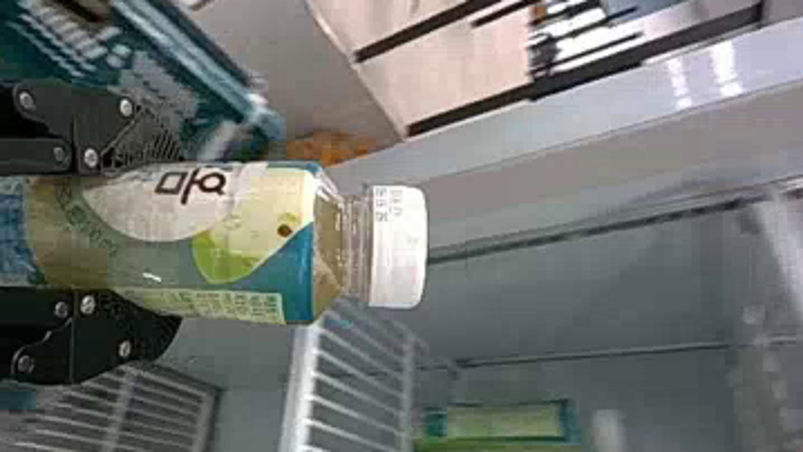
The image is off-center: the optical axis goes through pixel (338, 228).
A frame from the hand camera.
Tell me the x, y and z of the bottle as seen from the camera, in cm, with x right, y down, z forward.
(-3.6, 0.4, 14.4)
